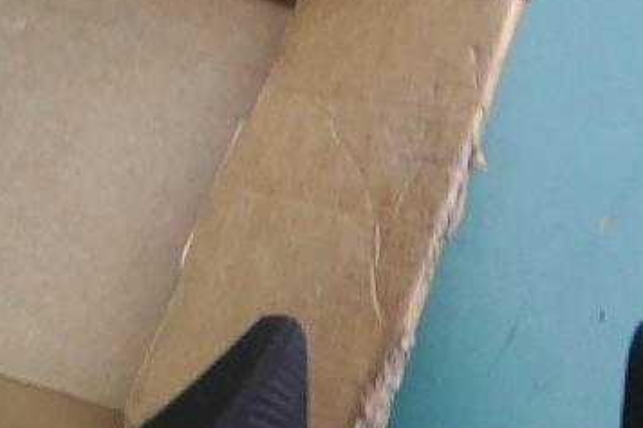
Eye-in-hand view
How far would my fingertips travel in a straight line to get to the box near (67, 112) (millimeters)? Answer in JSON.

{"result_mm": 262}

